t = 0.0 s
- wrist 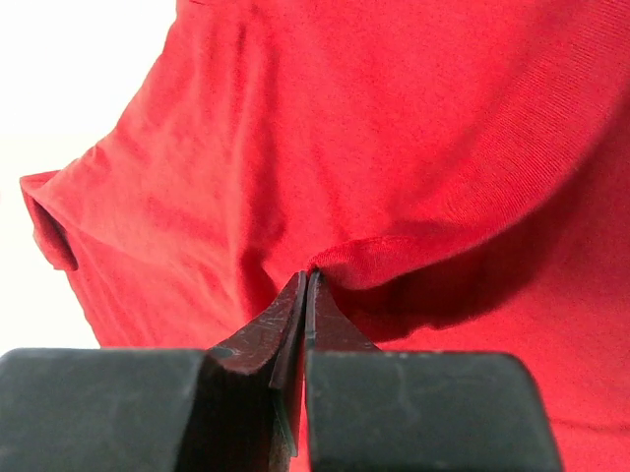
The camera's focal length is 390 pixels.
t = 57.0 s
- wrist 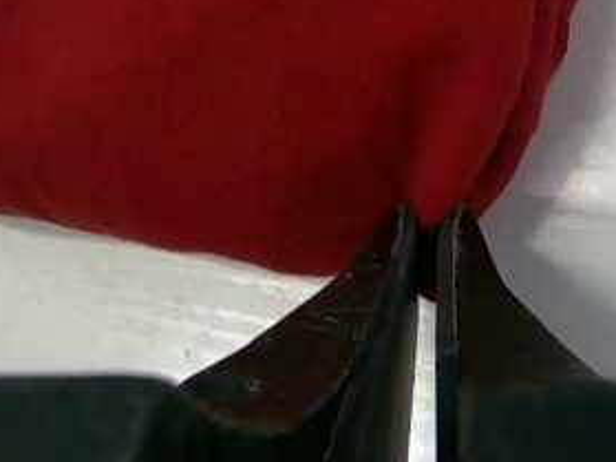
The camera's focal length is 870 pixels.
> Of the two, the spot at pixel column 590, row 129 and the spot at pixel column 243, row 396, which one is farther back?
spot at pixel column 590, row 129
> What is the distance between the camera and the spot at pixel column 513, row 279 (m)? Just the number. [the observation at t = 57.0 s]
0.149
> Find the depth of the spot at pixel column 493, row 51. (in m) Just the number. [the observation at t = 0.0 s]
0.125
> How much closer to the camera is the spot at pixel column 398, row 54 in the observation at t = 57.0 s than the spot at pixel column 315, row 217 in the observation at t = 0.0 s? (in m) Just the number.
0.064
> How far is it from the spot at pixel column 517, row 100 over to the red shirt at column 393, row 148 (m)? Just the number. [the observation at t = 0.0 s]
0.048
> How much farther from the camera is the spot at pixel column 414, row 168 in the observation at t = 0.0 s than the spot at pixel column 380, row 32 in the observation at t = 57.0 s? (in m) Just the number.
0.024
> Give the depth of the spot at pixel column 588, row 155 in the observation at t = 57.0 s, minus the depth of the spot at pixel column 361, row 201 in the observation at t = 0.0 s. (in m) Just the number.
-0.032
